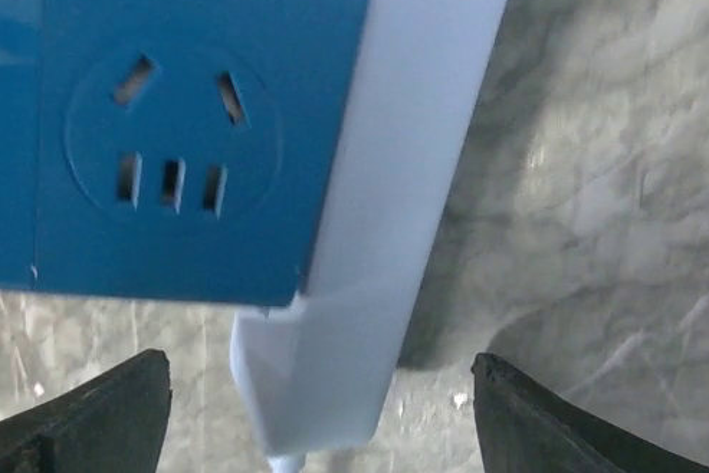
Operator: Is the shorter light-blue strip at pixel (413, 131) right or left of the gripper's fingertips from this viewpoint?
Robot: right
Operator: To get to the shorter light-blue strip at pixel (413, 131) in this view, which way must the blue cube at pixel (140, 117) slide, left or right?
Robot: right
